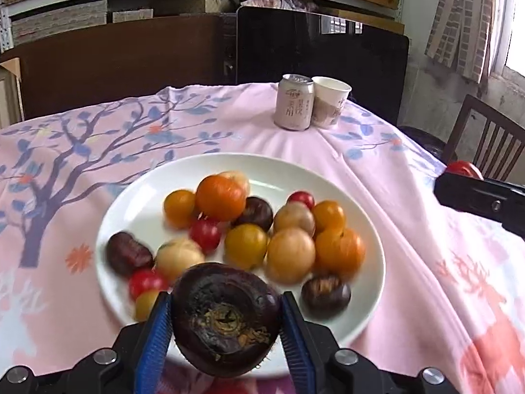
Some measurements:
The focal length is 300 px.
The arm must reach the dark purple fruit at <226, 320>, starting from the paper cup; which direction across the image is that, right or left?
[A] left
[B] right
[A] left
If the paper cup is to end up where the dark purple fruit at <226, 320> is now, must it go left or right in the camera view?
[A] left
[B] right
[A] left
Would the white plate at <131, 207> be cut away before the middle if you cropped the photo bit by bit from its right side?
[A] no
[B] yes
[A] no
Would the white plate at <131, 207> have to move rightward in the picture to reach its centre?
[A] no
[B] yes
[B] yes
